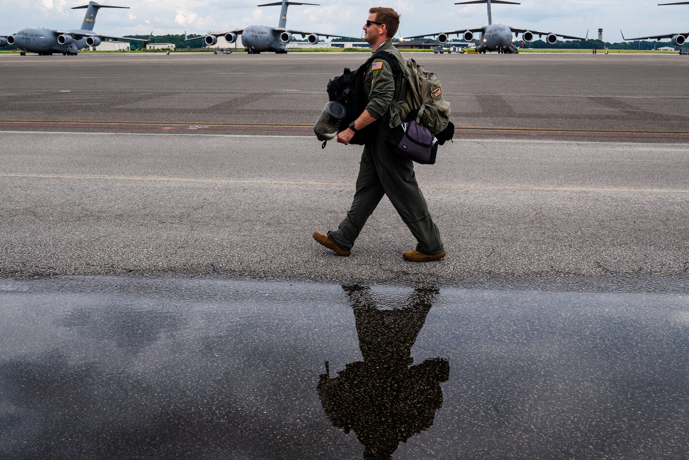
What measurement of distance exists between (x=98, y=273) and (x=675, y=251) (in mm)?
4498

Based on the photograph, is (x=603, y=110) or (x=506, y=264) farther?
(x=603, y=110)

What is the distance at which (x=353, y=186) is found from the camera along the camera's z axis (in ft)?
26.5

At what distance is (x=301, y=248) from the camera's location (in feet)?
18.9

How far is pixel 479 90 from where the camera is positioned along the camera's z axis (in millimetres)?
22205

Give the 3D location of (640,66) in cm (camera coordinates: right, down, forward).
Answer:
(1815, -1003, 4136)

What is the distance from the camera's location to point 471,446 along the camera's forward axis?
2.95 m

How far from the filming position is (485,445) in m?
2.95

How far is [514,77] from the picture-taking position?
95.0ft

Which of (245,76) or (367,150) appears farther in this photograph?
(245,76)

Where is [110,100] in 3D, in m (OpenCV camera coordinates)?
(-6.23, -3.45, 18.66)

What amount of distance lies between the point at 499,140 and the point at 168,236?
7370 mm

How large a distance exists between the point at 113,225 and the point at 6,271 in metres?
1.30

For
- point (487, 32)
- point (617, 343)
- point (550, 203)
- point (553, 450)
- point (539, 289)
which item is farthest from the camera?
point (487, 32)

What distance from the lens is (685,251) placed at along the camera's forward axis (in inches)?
218

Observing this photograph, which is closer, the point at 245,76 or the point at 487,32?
the point at 245,76

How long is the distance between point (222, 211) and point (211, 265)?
66.3 inches

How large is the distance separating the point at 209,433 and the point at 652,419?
197cm

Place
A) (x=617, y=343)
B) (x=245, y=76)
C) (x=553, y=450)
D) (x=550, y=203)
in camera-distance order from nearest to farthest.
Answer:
(x=553, y=450) < (x=617, y=343) < (x=550, y=203) < (x=245, y=76)

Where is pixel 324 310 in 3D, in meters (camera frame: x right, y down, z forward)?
(-0.12, 0.51, 4.44)

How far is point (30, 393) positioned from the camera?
344 centimetres

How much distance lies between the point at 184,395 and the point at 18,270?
2548 mm

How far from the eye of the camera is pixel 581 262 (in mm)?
5307
